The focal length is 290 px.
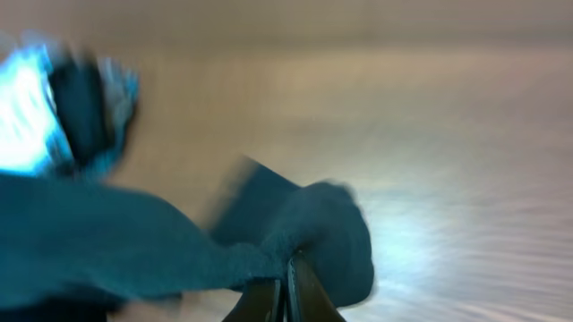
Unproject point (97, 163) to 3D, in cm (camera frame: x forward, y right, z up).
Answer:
(50.8, -32.9, -0.6)

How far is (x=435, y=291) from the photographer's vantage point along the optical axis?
329 mm

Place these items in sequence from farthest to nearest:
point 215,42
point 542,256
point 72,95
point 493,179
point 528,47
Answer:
point 215,42, point 72,95, point 528,47, point 493,179, point 542,256

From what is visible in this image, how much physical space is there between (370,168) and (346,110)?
0.11 m

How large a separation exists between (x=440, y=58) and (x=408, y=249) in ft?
1.02

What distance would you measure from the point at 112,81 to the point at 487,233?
2.104ft

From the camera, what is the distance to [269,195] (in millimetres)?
430

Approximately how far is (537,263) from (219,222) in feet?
1.29

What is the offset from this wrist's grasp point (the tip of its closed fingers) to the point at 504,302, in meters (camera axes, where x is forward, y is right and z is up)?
(0.214, 0.237, -0.119)

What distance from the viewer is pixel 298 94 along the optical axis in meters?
0.50

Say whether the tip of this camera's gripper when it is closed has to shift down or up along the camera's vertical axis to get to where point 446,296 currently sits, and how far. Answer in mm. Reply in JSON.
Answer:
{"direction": "down", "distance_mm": 120}

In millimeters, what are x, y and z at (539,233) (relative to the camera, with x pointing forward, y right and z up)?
(328, 291, -85)

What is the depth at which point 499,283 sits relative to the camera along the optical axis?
0.32 meters

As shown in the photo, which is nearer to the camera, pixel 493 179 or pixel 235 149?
pixel 493 179

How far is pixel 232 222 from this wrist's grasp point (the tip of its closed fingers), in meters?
0.34

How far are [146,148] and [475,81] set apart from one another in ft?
1.84

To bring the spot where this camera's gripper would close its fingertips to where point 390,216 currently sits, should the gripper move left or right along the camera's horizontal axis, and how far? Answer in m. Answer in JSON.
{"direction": "right", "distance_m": 0.139}

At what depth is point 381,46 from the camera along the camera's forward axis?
1.643 feet

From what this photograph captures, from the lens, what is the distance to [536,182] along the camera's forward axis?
351 mm

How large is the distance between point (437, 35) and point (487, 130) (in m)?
0.18

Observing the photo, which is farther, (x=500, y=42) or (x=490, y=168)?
(x=500, y=42)

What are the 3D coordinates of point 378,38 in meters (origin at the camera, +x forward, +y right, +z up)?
(0.494, 0.161, 0.209)

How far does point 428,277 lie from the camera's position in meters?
0.34

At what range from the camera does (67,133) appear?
446 mm

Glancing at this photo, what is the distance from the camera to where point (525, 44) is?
1.431 feet

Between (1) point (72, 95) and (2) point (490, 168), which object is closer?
(2) point (490, 168)

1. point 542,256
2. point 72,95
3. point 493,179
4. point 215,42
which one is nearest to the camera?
point 542,256
